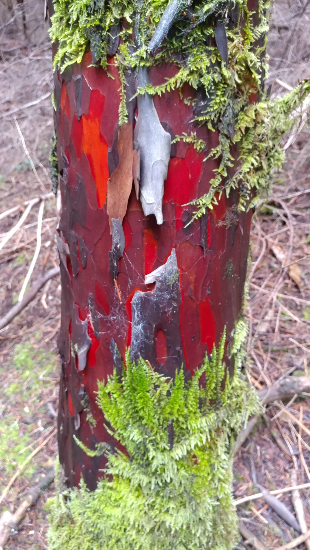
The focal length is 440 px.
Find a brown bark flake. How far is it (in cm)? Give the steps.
Pixel: (121, 176)
Edge pixels: (111, 229), (129, 124)
Apparent size = sqrt((129 - 111)^2 + (229 - 124)^2) = 107 px
Physical size: about 10.3 cm
Distance from the camera = focal length * physical size / apparent size = 440 * 10.3 / 107 = 42.4 cm
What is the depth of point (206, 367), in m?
0.498
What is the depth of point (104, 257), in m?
0.463
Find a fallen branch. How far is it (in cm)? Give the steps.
Pixel: (36, 251)
Edge pixels: (20, 301), (43, 200)
Apparent size = sqrt((43 - 20)^2 + (301 - 200)^2) = 104 px
Physical size: about 25.5 cm
Distance from the camera = focal length * physical size / apparent size = 440 * 25.5 / 104 = 107.9 cm
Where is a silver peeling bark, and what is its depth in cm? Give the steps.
Pixel: (150, 151)
Edge pixels: (145, 66), (159, 224)
Apparent size = sqrt((159 - 145)^2 + (224 - 66)^2) = 159 px
Physical size: about 14.7 cm
Distance from the camera = focal length * physical size / apparent size = 440 * 14.7 / 159 = 40.7 cm
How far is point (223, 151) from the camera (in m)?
0.432
